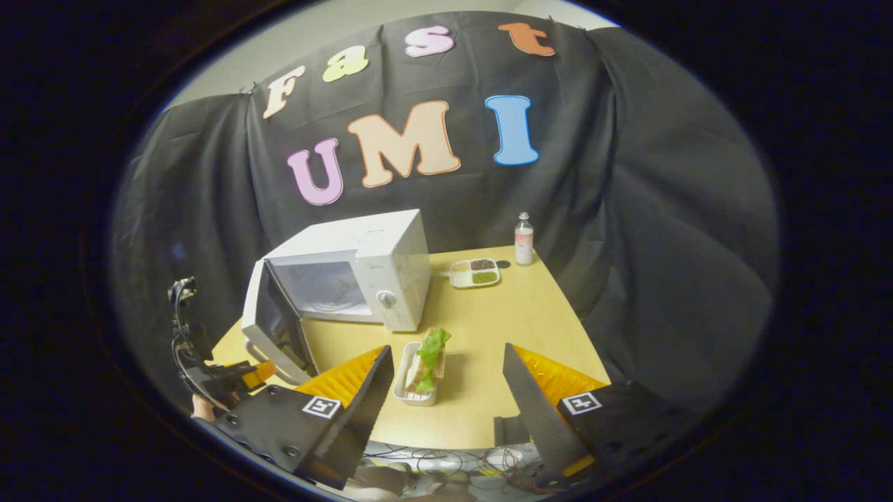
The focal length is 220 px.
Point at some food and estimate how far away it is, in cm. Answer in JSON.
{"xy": [429, 360], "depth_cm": 30.7}
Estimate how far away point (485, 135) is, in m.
0.646
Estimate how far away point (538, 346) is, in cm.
40.3
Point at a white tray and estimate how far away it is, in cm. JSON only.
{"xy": [407, 399], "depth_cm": 29.7}
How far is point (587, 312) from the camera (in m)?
0.942
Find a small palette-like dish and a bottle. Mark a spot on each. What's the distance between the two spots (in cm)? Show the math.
Small palette-like dish: at (472, 272), depth ≈ 71.3 cm
Bottle: at (522, 229), depth ≈ 66.5 cm
Gap in the image plane ≈ 22.0 cm
Depth gap = 71.3 − 66.5 = 4.8 cm
Total distance = √(gap in the image plane² + depth gap²) = √(22.0² + 4.8²) = 22.5 cm
